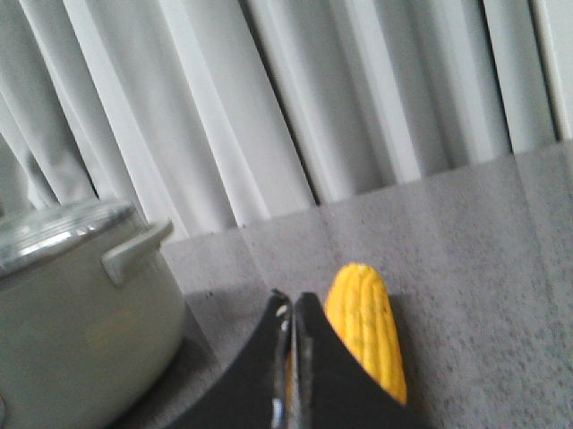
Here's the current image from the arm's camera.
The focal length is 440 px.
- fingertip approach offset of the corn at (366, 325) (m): 0.12
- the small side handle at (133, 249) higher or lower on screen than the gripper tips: higher
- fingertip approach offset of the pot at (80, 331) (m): 0.16
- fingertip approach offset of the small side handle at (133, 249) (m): 0.20
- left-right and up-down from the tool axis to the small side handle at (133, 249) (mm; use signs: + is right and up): -115, -76
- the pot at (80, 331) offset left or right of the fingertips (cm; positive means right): -15
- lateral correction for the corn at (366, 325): right
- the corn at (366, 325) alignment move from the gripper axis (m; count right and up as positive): 0.05, -0.09
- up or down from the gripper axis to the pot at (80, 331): down
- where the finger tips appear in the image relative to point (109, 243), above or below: below
